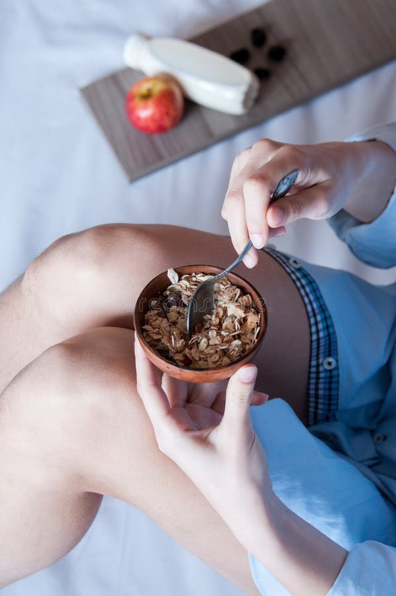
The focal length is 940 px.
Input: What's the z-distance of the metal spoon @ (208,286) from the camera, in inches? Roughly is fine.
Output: 29 inches.
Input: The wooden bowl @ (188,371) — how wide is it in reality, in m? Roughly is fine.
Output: 0.09 meters.
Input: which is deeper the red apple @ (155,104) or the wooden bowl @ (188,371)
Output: The red apple.
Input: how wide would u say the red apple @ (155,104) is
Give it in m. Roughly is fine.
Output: 0.07 meters.
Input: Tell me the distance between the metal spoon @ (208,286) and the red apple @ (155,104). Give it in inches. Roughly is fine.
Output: 20 inches.
